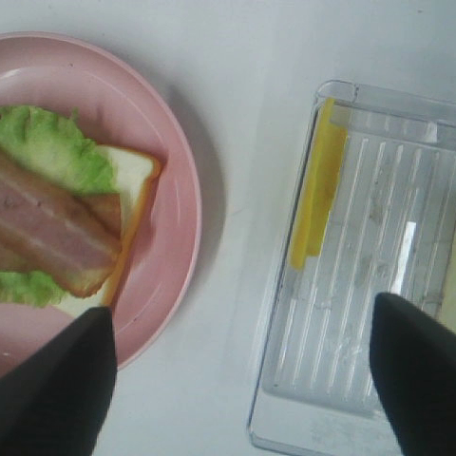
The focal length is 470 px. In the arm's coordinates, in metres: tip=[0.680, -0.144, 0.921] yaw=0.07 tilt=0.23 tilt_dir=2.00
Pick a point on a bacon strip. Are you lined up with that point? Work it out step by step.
Bacon strip: at (34, 218)
Going straight down, the gripper lands at: (250, 217)
Gap right in the picture ≈ -0.124 m
Gap up in the picture ≈ 0.003 m
Picture right, in the arm's axes = (cos(yaw), sin(yaw)) = (cos(0.07), sin(0.07)) = (0.998, 0.070)
Picture up, in the arm's axes = (-sin(yaw), cos(yaw)) = (-0.070, 0.998)
Move = gap right * picture right + gap up * picture up = -0.124 * (0.998, 0.070) + 0.003 * (-0.070, 0.998) = (-0.124, -0.006) m
New position = tip + move = (0.680, -0.144) + (-0.124, -0.006) = (0.556, -0.150) m
Distance to move = sqrt((-0.124)^2 + (-0.006)^2) = 0.124 m
Lined up (within 0.02 m)? 0.124 >= 0.02, so no
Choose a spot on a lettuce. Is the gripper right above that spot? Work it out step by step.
Lettuce: at (45, 142)
Going straight down, the gripper lands at: (250, 217)
Gap right in the picture ≈ -0.120 m
Gap up in the picture ≈ 0.047 m
Picture right, in the arm's axes = (cos(yaw), sin(yaw)) = (cos(0.07), sin(0.07)) = (0.998, 0.070)
Picture up, in the arm's axes = (-sin(yaw), cos(yaw)) = (-0.070, 0.998)
Move = gap right * picture right + gap up * picture up = -0.120 * (0.998, 0.070) + 0.047 * (-0.070, 0.998) = (-0.123, 0.039) m
New position = tip + move = (0.680, -0.144) + (-0.123, 0.039) = (0.557, -0.105) m
Distance to move = sqrt((-0.123)^2 + 0.039^2) = 0.129 m
Lined up (within 0.02 m)? 0.129 >= 0.02, so no
